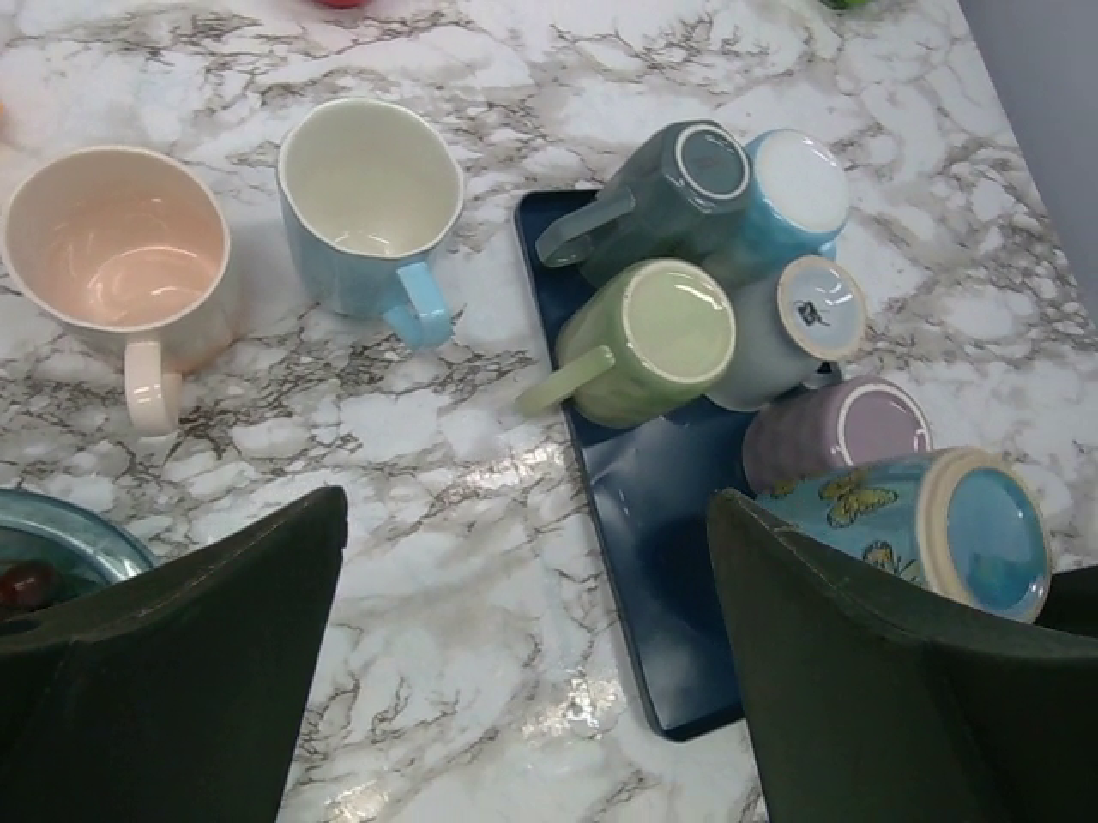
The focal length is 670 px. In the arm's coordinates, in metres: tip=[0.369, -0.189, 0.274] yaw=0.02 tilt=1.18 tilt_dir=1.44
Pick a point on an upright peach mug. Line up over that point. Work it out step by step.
Upright peach mug: pixel (112, 258)
Going straight down, the gripper lands at: (394, 570)
Gap right in the image: about -0.161 m
Gap up in the image: about 0.160 m
Image right, in the arm's axes = (cos(yaw), sin(yaw)) = (cos(0.02), sin(0.02)) = (1.000, 0.020)
Image up, in the arm's axes = (-sin(yaw), cos(yaw)) = (-0.020, 1.000)
Move = gap right * image right + gap up * image up = -0.161 * (1.000, 0.020) + 0.160 * (-0.020, 1.000) = (-0.164, 0.157) m
New position = tip + move = (0.369, -0.189) + (-0.164, 0.157) = (0.205, -0.032) m
Length of the move = sqrt((-0.164)^2 + 0.157^2) = 0.227 m
Lined up to begin with (within 0.02 m)? 0.227 >= 0.02, so no
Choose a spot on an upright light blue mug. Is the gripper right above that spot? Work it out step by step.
Upright light blue mug: pixel (369, 191)
Going straight down, the gripper lands at: (394, 570)
Gap right in the image: about -0.032 m
Gap up in the image: about 0.197 m
Image right, in the arm's axes = (cos(yaw), sin(yaw)) = (cos(0.02), sin(0.02)) = (1.000, 0.020)
Image up, in the arm's axes = (-sin(yaw), cos(yaw)) = (-0.020, 1.000)
Move = gap right * image right + gap up * image up = -0.032 * (1.000, 0.020) + 0.197 * (-0.020, 1.000) = (-0.036, 0.196) m
New position = tip + move = (0.369, -0.189) + (-0.036, 0.196) = (0.333, 0.007) m
Length of the move = sqrt((-0.036)^2 + 0.196^2) = 0.199 m
Lined up (within 0.02 m)? 0.199 >= 0.02, so no
